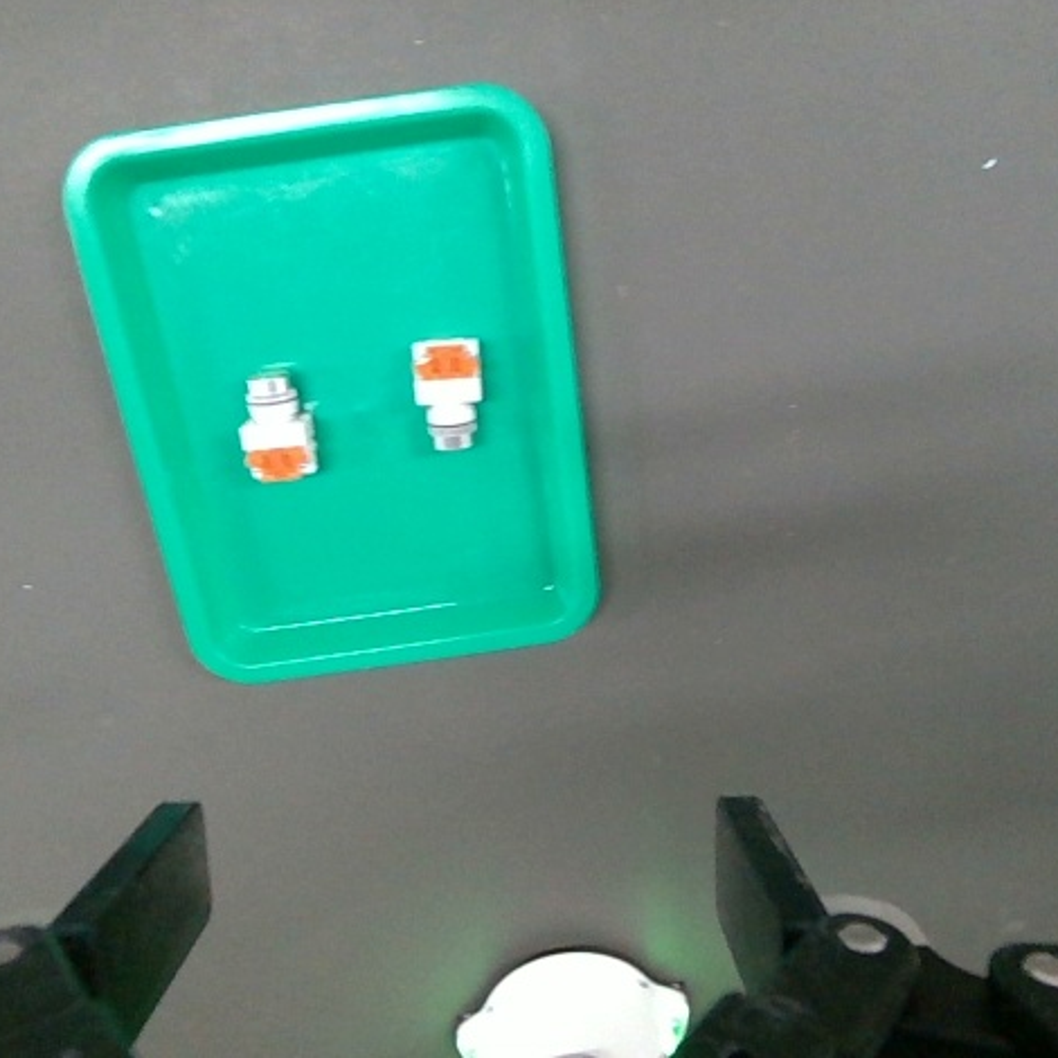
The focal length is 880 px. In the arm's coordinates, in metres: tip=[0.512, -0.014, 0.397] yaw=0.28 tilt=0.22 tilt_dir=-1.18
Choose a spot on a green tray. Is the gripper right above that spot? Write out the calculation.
Green tray: at (548, 316)
Going straight down, the gripper lands at: (485, 431)
Offset right in the image ≈ 0.038 m
Offset up in the image ≈ 0.071 m
Image right, in the arm's axes = (cos(yaw), sin(yaw)) = (cos(0.28), sin(0.28)) = (0.961, 0.276)
Image up, in the arm's axes = (-sin(yaw), cos(yaw)) = (-0.276, 0.961)
Move = offset right × image right + offset up × image up = 0.038 × (0.961, 0.276) + 0.071 × (-0.276, 0.961) = (0.017, 0.079) m
Goal = tip + move = (0.512, -0.014) + (0.017, 0.079) = (0.529, 0.065) m
Length of the move = √(0.017² + 0.079²) = 0.081 m
Lined up (within 0.02 m)? 0.081 ≥ 0.02, so no
